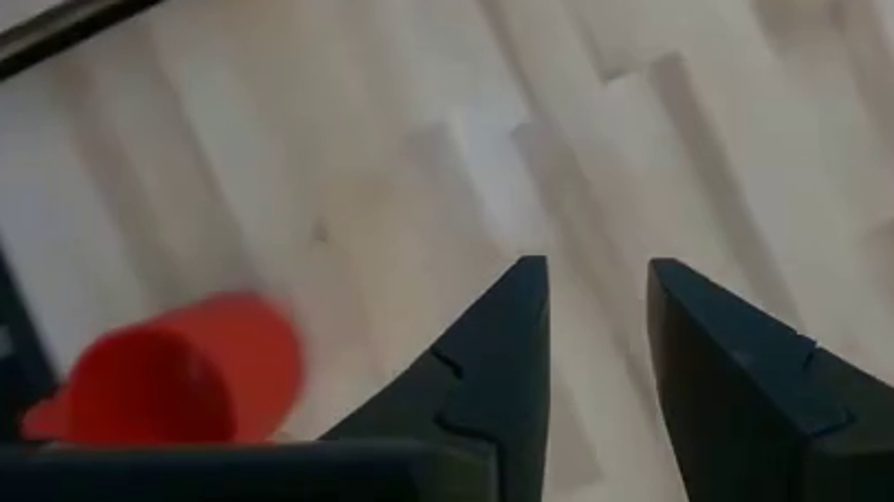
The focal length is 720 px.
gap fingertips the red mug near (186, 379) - 36.2 cm
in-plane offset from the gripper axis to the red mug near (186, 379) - left: 20.8 cm and down: 19.1 cm
